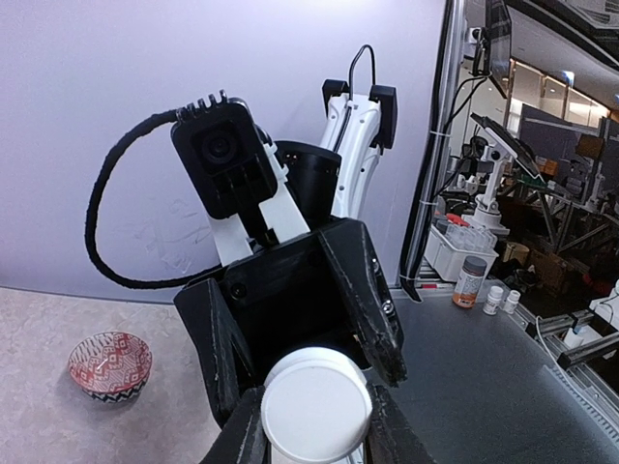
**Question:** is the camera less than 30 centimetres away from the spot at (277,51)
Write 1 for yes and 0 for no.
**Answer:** 0

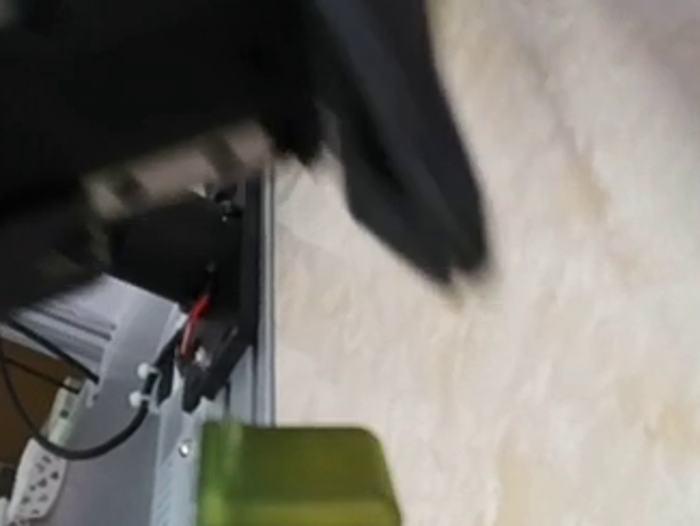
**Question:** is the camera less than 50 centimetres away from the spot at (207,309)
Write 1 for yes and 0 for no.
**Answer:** 0

